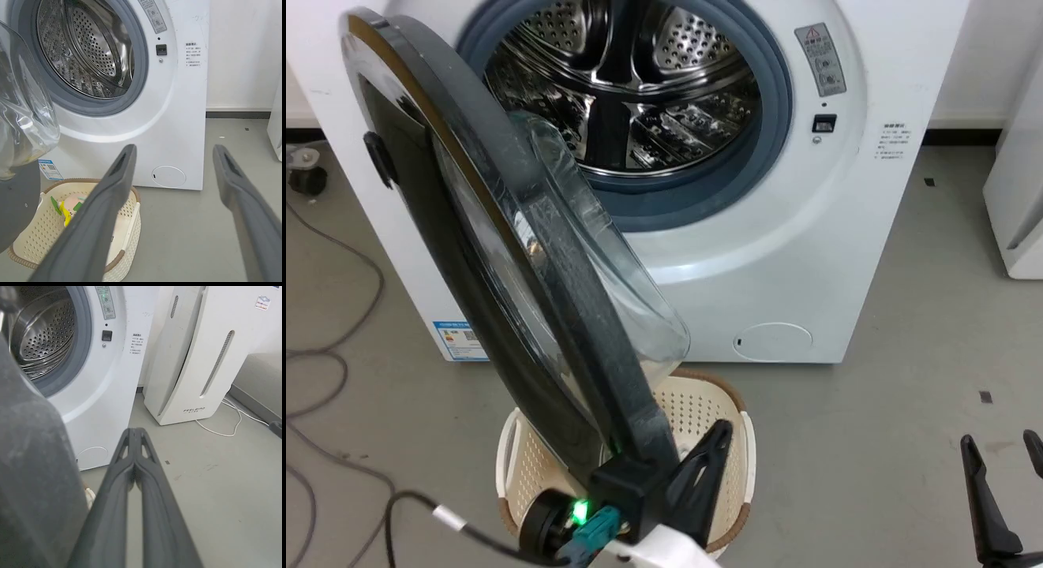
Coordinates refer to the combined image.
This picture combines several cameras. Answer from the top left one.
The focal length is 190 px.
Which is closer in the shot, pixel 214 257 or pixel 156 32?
pixel 156 32

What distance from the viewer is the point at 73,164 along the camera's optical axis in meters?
0.72

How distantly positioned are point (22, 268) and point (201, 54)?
2.444 ft

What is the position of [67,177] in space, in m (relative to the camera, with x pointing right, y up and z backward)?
(-0.272, -0.137, -0.776)

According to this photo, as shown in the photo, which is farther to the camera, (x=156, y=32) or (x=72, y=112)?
(x=72, y=112)

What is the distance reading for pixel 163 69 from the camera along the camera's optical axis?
433 millimetres

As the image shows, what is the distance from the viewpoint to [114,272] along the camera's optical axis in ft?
1.40

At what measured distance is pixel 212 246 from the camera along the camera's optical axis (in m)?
0.52

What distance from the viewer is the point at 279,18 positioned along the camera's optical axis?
25.63 inches

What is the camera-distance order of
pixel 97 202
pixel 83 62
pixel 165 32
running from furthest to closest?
pixel 83 62, pixel 165 32, pixel 97 202

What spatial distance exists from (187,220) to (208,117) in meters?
0.61

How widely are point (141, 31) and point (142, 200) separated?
0.53 m

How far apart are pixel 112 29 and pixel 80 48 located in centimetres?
16.0

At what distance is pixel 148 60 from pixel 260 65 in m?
0.62

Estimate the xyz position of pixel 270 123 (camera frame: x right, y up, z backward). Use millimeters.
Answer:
(558, 76, -759)

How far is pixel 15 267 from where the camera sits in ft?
1.98

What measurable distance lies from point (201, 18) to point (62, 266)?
0.40m

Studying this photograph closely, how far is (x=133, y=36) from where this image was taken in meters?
0.41

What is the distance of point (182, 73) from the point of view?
1.337 feet

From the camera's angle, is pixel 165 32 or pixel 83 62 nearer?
pixel 165 32

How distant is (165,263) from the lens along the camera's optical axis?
1.693 feet

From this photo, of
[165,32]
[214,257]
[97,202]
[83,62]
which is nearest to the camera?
[97,202]

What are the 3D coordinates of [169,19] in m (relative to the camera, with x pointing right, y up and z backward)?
(0.054, 0.234, -0.363)
